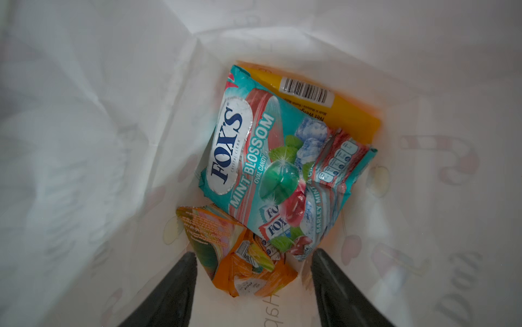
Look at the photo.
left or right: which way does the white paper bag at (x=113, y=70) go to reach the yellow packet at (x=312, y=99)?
Right
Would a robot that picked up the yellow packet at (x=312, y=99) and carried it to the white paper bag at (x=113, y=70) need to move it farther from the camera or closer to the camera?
Closer
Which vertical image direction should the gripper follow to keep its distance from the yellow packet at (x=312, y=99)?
Down
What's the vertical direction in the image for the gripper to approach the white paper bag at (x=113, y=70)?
Up
